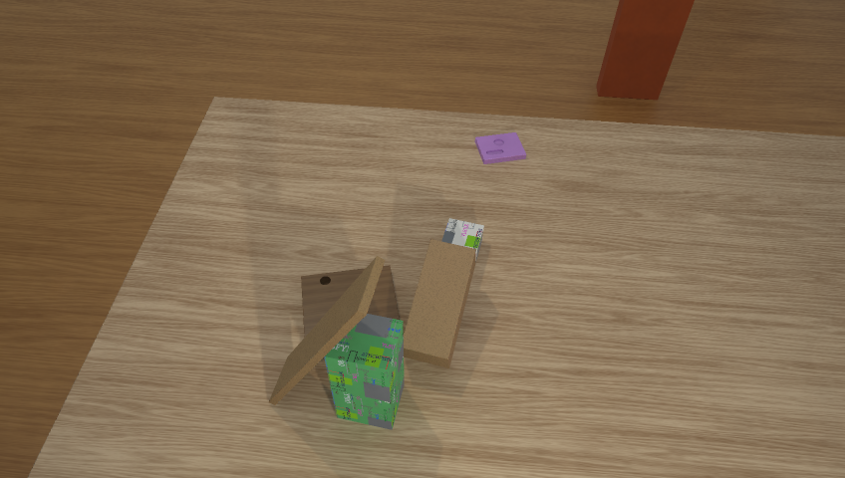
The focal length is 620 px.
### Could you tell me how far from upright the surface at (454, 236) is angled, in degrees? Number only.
90

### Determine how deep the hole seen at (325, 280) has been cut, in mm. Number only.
11

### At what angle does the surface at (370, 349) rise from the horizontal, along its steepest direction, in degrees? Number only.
0

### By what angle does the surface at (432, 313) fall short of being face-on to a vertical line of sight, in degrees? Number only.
18

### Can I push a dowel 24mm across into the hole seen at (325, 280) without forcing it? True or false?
False.

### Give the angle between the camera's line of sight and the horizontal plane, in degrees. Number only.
50

